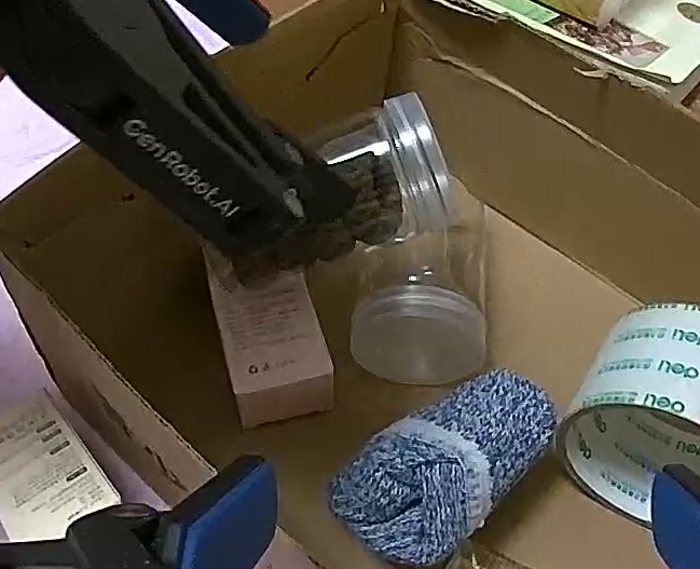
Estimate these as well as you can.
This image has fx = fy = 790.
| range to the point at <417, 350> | 31.1 centimetres |
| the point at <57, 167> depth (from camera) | 25.5 centimetres |
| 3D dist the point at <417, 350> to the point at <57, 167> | 15.1 centimetres |
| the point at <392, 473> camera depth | 25.5 centimetres |
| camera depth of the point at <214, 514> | 10.9 centimetres |
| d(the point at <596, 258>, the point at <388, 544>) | 17.6 centimetres |
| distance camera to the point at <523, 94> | 34.1 centimetres |
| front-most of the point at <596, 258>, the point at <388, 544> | the point at <388, 544> |
